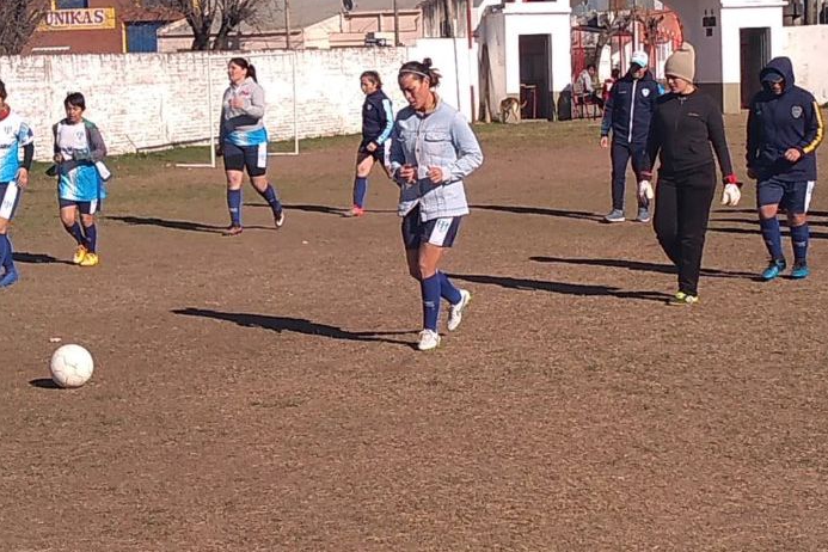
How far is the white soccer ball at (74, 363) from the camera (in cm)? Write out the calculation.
Opposite edges: (49, 365), (94, 365)
Physical span ≈ 27.8 cm
Span in the image = 94 − 49 = 45 px
Focal length ≈ 1370 px
Distance = focal length × physical span / span in the image = 1370 × 27.8 / 45 = 846.4 cm
